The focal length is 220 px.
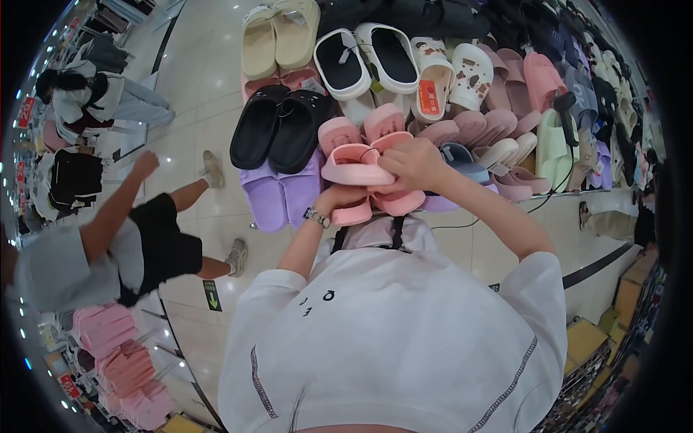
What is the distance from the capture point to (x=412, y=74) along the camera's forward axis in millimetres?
371

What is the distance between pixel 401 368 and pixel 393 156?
25.3 cm

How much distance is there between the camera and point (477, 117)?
1.199 ft

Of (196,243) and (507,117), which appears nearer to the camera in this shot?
(507,117)

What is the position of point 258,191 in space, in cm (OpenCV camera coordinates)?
(-17.8, -6.2, 50.3)

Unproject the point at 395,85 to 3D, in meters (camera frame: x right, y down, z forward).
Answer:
(0.125, -0.268, 0.379)

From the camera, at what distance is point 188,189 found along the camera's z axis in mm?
1081

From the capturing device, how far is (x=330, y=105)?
0.47 m

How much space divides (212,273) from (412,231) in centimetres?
121.4

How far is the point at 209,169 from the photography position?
1.31 m

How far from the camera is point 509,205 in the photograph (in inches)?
10.31

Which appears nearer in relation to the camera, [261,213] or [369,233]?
[369,233]

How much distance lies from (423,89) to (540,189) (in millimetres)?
440

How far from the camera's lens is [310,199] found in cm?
50.7

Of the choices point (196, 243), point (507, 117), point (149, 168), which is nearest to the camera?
point (507, 117)

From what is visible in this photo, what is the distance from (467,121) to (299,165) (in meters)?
0.37

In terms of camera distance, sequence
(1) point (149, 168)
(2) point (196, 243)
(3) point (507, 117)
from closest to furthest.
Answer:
(3) point (507, 117) < (1) point (149, 168) < (2) point (196, 243)

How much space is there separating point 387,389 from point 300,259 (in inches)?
11.30

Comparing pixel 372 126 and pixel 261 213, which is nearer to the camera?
pixel 372 126

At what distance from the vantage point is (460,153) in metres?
0.50

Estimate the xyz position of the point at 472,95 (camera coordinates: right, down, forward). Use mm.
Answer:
(323, -284, 381)

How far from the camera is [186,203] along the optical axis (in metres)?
1.06

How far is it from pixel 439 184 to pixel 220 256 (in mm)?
1430
